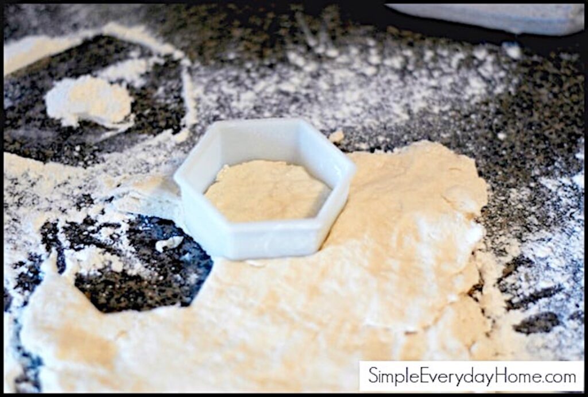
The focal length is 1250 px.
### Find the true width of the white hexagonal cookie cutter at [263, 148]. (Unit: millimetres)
76 millimetres.

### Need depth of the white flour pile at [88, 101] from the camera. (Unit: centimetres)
63.2 centimetres.

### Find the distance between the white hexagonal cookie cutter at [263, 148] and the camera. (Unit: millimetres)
564 millimetres.

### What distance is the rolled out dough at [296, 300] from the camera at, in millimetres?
510 millimetres.

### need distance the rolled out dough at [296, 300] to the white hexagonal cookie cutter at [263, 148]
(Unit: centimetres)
8.5 centimetres.

